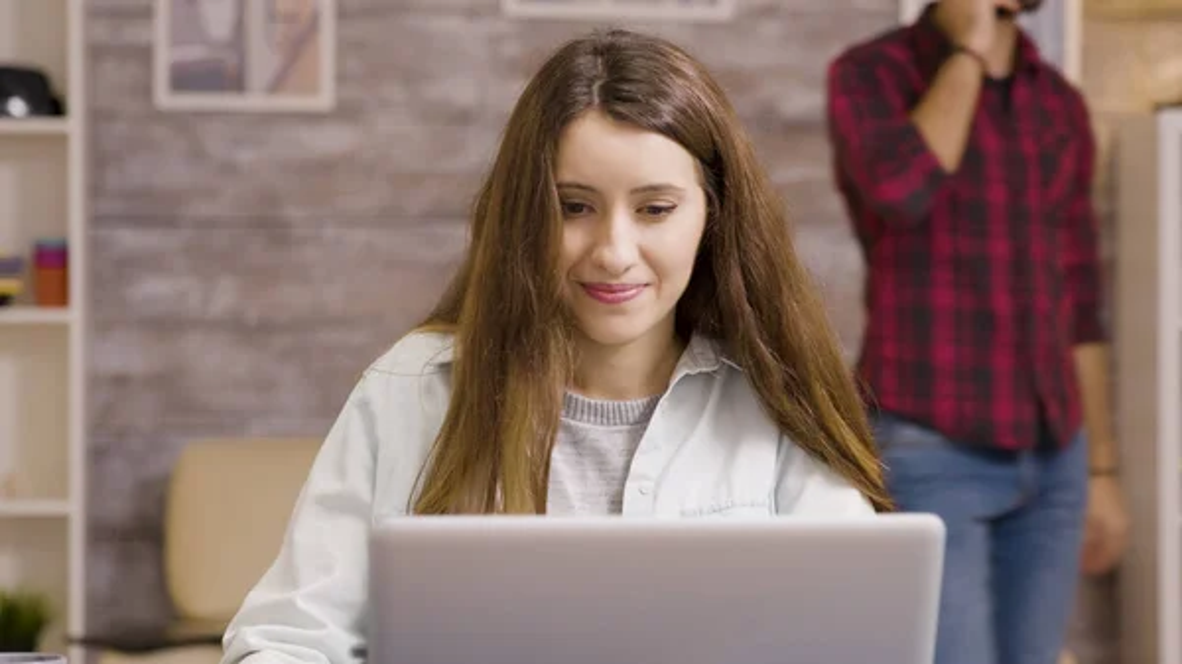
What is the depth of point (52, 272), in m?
3.994
